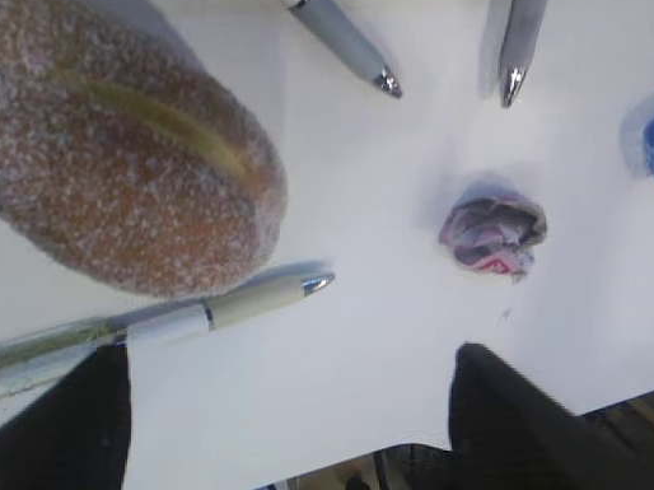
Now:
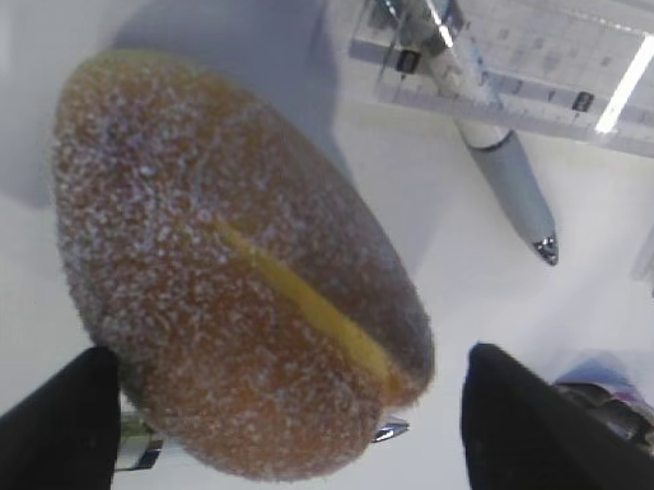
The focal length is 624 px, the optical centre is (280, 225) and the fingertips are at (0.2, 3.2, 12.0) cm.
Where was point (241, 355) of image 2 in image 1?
[108, 160]
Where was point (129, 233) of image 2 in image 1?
out of view
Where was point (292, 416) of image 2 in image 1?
[172, 204]
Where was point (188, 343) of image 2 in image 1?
[64, 164]
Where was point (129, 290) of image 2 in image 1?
[4, 141]
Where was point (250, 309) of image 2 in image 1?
[99, 123]
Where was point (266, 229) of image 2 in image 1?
[85, 56]
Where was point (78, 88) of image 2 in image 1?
out of view
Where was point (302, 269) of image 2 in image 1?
[123, 78]
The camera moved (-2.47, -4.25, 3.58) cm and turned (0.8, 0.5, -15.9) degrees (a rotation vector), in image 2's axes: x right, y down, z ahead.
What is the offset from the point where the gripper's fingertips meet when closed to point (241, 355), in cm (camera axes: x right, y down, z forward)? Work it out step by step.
Same point in image 1: (108, 160)
Lens distortion: small
Corrected for the turn = (108, 160) rotated by (-0.8, -0.5, 15.9) degrees = (126, 123)
Shift in y = 123 − 355 = -232 px
Pixels from centre = 123 − 225 = -102 px
Depth = (focal length × move down − pixels from centre × move ahead) / shift = (624 × (-4.25) − (-102) × 3.58) / (-232) = (-2652 − (-365.16)) / (-232) = -2286.84 / (-232) = 9.9 cm
Right of the camera = (x − centre x) × depth / focal length = (241 − 280) × 9.9 / 624 = -0.6 cm
Down from the camera = (y − centre y) × depth / focal length = (355 − 225) × 9.9 / 624 = 2.1 cm
From the fingertips = (right, down, depth) − fingertips = (-0.6, 2.1, 9.9) − (0.2, 3.2, 12.0) = (-0.8, -1.1, -2.1) cm
Would the fingertips close on that exact spot? no
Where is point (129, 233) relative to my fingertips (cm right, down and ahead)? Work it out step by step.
Same point in image 1: out of view, so can't triangulate
Depth by eye ≈ 10.1 cm
Right of the camera = (x − centre x) × depth / focal length = (129 − 280) × 10.1 / 624 = -2.4 cm
Down from the camera = (y − centre y) × depth / focal length = (233 − 225) × 10.1 / 624 = 0.1 cm
From the fingertips = (right, down, depth) − fingertips = (-2.4, 0.1, 10.1) − (0.2, 3.2, 12.0) = (-2.6, -3.1, -1.9) cm
Would the fingertips close on that exact spot? no
